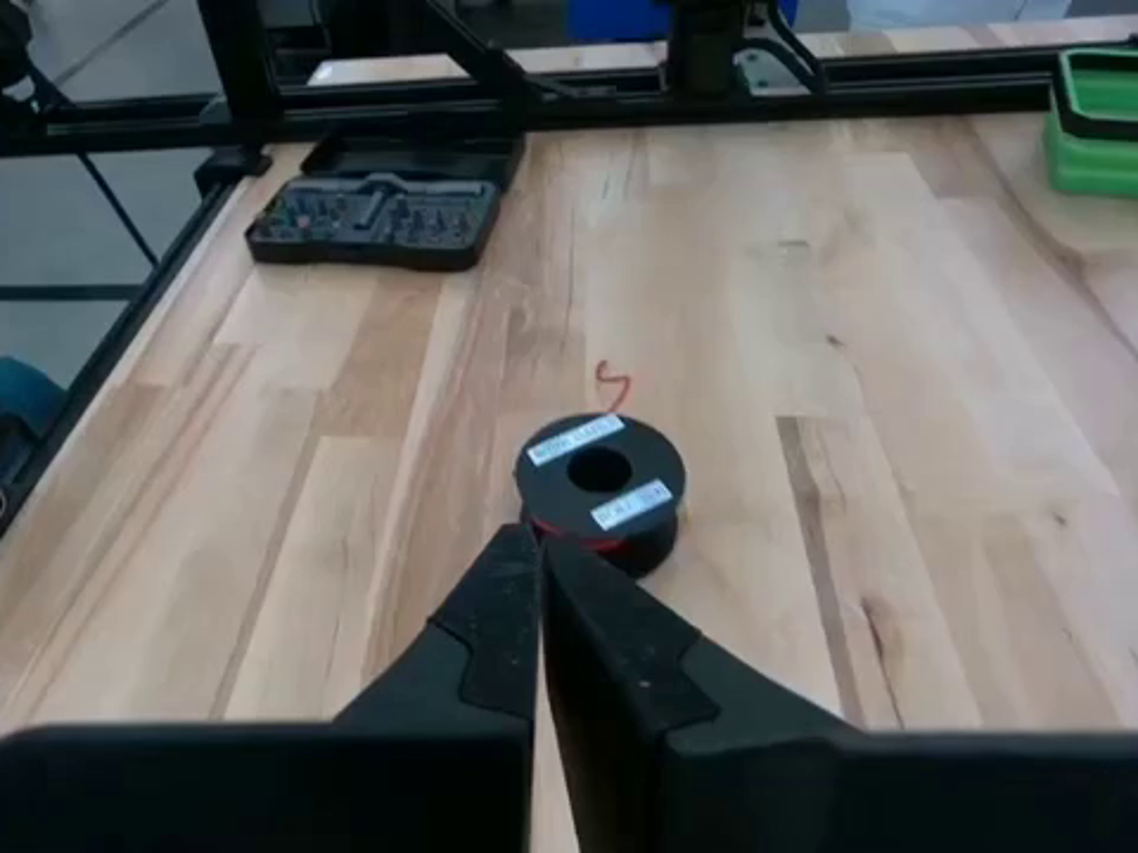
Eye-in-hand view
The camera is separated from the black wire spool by 317 mm.
